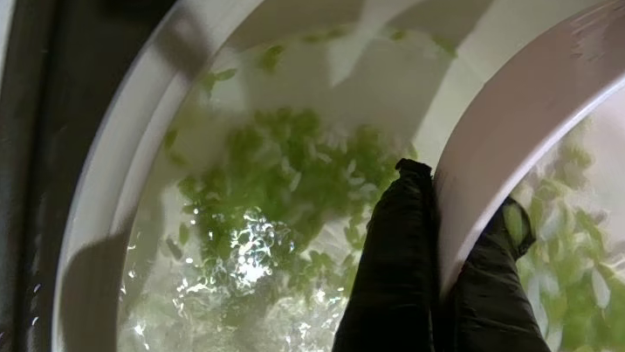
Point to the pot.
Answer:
(104, 201)

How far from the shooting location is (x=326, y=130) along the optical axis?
0.791 ft

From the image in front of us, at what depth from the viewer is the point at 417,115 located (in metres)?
0.256

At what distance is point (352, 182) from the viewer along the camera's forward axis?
0.801 ft

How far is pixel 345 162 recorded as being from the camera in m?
0.244

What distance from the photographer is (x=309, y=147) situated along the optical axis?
238 mm

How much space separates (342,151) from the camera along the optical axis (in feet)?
0.799
